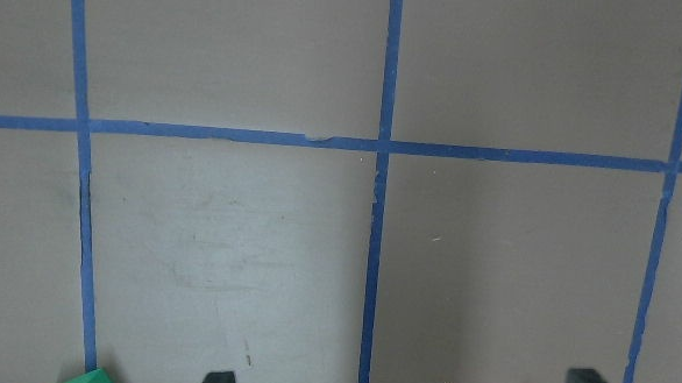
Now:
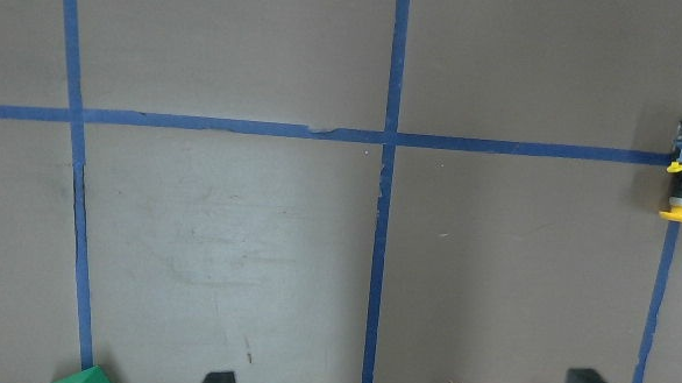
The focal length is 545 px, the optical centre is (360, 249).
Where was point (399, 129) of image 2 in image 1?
[393, 138]
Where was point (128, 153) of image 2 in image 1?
[132, 161]
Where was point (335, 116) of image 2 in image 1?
[331, 125]
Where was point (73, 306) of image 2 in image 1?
[78, 310]
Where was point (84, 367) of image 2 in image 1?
[88, 369]
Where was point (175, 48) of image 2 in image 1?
[177, 61]
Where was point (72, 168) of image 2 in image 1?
[78, 176]
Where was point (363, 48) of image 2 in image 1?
[357, 60]
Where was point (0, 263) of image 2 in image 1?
[8, 268]
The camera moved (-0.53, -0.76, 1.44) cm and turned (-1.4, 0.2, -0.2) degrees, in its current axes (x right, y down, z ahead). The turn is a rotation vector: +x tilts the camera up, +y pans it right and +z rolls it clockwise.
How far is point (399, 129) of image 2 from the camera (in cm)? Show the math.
Same point in image 1: (393, 138)
Lens distortion: small
Corrected for the turn = (393, 138) rotated by (1.4, -0.2, 0.2) degrees = (392, 124)
Shift in x = 392 - 399 = -7 px, too small to triangulate
Depth ≈ 41.7 cm
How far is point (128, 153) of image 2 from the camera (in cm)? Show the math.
Same point in image 1: (132, 161)
Lens distortion: small
Corrected for the turn = (132, 161) rotated by (1.4, -0.2, 0.2) degrees = (129, 146)
Shift in y = 146 - 153 = -7 px, too small to triangulate
Depth ≈ 41.5 cm
